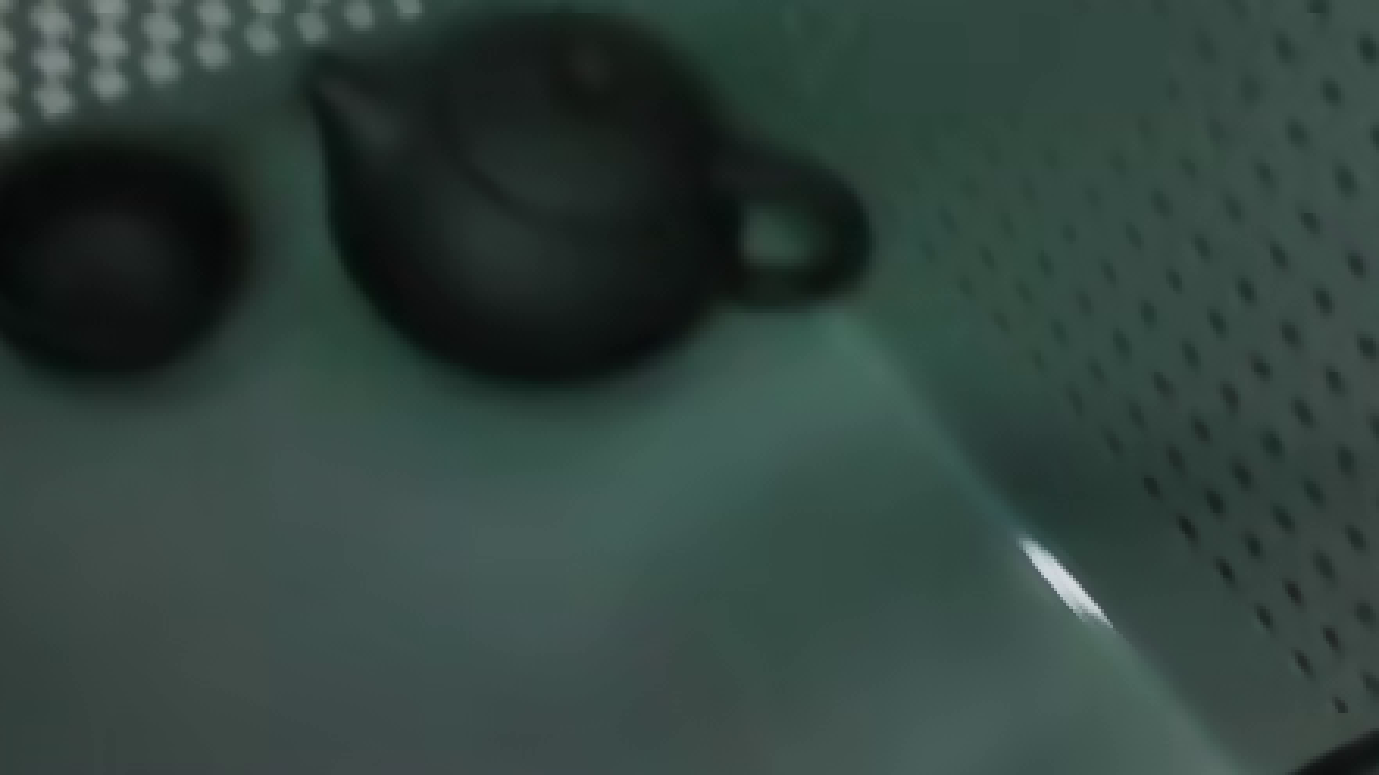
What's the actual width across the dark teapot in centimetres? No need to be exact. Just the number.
8
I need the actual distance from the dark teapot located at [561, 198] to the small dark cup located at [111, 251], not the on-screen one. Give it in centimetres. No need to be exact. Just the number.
8
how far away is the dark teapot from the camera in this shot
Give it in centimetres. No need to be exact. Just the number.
34
